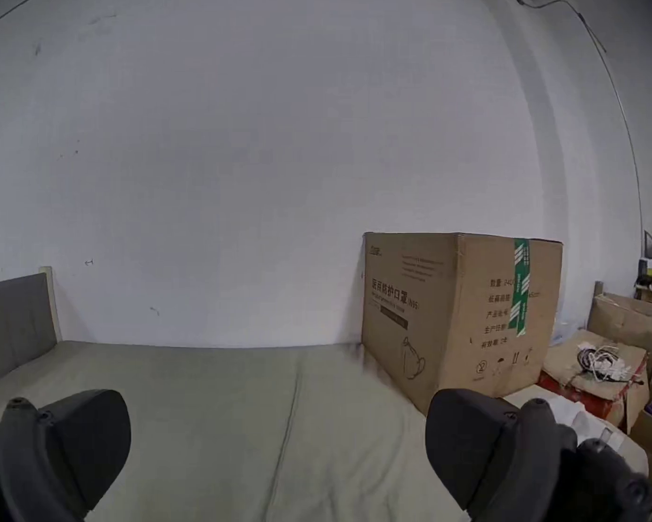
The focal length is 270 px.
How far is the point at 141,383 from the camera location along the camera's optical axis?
26.68 inches

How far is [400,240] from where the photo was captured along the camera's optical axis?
0.89m

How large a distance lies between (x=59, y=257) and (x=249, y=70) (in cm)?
129.2

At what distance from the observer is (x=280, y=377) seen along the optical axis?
0.86 metres

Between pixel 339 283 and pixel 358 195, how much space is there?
0.40m

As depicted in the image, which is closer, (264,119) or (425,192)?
(264,119)

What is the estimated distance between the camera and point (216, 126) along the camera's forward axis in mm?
997

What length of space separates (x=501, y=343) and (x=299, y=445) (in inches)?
24.36

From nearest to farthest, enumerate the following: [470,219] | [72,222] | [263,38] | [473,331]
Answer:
[473,331] → [72,222] → [263,38] → [470,219]

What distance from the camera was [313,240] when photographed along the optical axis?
114.8 centimetres

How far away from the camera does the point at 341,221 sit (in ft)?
3.84

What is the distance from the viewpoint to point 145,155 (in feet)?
3.05

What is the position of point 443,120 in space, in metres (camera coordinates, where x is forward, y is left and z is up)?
(1.239, -0.655, 0.739)

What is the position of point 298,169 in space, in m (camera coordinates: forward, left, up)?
(1.101, 0.107, 0.394)

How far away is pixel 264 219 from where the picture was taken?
1.09 metres

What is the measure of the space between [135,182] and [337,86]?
1.02 meters

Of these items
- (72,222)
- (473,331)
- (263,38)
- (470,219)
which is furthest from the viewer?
(470,219)

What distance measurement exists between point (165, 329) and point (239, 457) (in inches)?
30.45

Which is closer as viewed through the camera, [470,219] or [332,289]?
[332,289]

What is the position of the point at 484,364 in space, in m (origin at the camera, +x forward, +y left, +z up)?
(0.661, -0.472, -0.287)

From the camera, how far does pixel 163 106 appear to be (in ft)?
3.03

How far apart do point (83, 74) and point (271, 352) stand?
1.76 metres
